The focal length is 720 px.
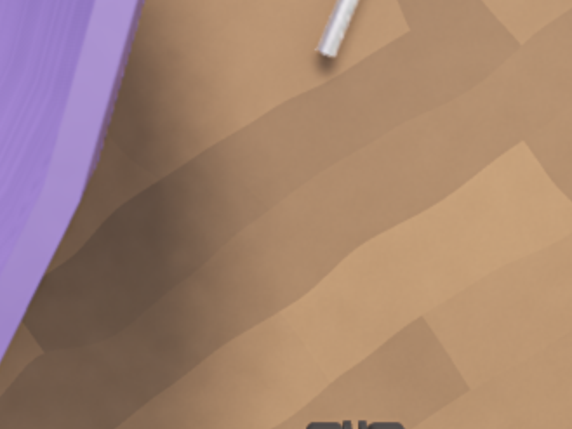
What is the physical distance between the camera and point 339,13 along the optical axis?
11.8 cm

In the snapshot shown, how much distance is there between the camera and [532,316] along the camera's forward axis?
0.130 metres

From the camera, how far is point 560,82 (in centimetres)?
12.2

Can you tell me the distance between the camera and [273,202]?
0.128 m

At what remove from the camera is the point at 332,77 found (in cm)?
12.3

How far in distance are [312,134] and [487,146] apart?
0.030 metres

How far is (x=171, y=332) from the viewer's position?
0.439ft

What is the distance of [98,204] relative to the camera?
12.9 centimetres

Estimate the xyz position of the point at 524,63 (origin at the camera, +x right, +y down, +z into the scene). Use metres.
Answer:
(0.040, -0.026, 0.122)

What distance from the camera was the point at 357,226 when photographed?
12.8cm

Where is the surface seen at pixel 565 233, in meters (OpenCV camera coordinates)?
(0.049, 0.003, 0.127)

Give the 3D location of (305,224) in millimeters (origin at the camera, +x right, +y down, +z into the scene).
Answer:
(3, 2, 129)

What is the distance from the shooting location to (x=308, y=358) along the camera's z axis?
0.134 meters
